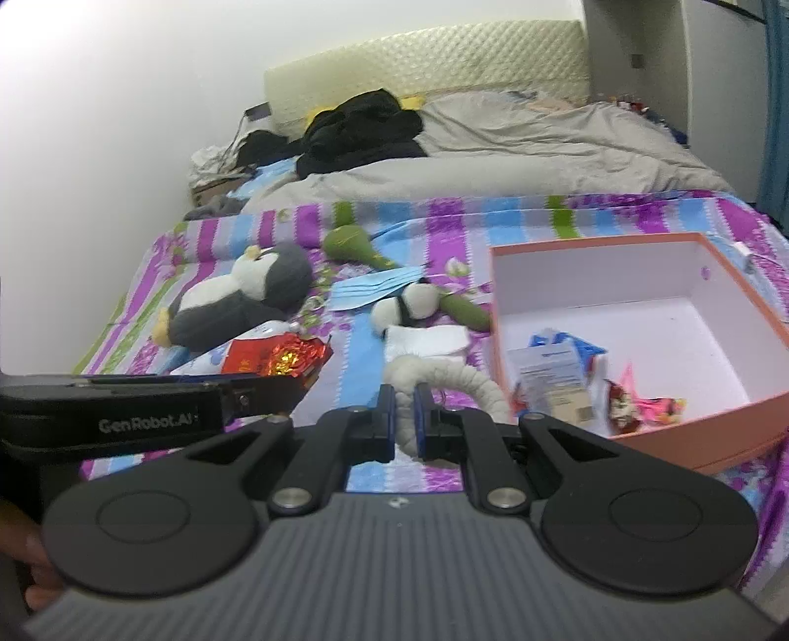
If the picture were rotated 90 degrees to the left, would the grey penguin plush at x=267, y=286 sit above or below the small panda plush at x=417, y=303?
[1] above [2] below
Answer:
2
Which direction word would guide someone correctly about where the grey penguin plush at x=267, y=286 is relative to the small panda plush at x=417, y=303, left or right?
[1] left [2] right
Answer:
1
